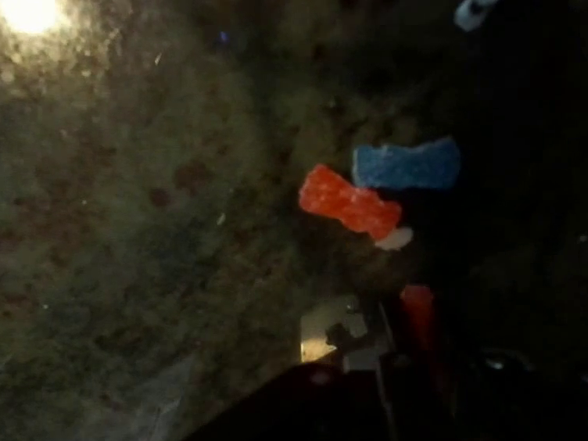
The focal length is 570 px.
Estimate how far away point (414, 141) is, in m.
0.16
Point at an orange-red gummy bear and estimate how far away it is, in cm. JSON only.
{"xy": [344, 200], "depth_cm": 15.9}
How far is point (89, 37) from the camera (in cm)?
14.6
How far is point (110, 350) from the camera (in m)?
0.18
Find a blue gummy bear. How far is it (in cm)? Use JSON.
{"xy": [409, 165], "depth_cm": 15.9}
